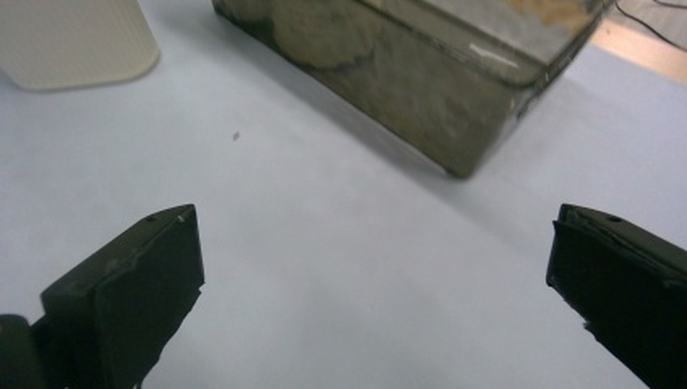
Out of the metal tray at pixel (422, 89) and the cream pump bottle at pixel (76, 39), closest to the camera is the metal tray.
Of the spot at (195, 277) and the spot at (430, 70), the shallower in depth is the spot at (195, 277).
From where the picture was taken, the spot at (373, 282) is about 18.4 cm away.
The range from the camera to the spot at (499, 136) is 18.8 cm.
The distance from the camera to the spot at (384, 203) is 20.8 cm.
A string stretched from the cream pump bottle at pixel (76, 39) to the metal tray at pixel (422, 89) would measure 21.9 cm.
